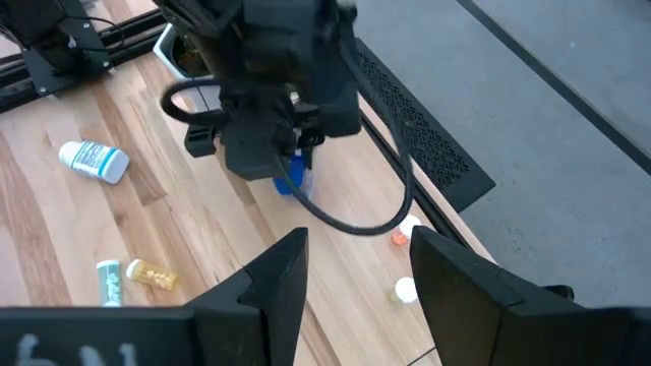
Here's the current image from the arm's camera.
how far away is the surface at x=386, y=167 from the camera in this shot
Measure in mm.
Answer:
488
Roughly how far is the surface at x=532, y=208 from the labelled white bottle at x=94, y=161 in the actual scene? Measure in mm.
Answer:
1559
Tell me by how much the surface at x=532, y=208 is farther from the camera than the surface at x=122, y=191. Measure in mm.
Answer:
909
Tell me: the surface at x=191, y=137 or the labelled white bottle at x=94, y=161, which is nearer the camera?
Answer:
surface at x=191, y=137
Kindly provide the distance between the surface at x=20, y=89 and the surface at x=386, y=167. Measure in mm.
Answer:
632
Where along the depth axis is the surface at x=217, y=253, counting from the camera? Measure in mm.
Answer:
479
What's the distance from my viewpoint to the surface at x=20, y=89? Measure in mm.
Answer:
558
